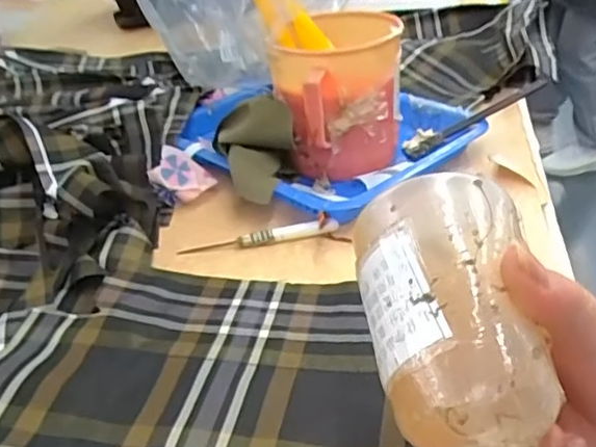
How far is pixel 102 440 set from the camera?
346 millimetres

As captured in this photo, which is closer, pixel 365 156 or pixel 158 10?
pixel 365 156

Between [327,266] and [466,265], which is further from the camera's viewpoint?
[327,266]

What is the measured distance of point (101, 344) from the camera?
1.330 feet

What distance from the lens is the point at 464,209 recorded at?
0.742 ft

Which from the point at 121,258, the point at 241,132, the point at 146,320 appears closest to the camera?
the point at 146,320

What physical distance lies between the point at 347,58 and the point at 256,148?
0.363ft

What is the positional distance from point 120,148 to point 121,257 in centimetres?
15.8

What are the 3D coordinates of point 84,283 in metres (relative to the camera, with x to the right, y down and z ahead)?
(-0.156, 0.044, 0.456)

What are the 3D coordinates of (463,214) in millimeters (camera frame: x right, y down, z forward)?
(60, -3, 225)

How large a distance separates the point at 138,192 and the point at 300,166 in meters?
0.146

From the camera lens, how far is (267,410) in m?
0.352

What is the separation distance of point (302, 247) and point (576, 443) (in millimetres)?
283

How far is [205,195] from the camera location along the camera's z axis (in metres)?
0.556

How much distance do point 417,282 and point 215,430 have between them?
175 millimetres

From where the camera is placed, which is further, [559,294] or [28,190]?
[28,190]

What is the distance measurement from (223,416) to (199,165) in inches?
11.33

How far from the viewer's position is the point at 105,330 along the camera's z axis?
0.414 meters

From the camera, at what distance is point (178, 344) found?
405mm

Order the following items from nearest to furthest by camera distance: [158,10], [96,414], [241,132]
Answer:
[96,414]
[241,132]
[158,10]

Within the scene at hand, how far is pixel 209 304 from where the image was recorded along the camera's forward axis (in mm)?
438

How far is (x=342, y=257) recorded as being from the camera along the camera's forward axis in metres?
0.466

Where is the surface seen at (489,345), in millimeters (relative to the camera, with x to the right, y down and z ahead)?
(62, 39, 202)
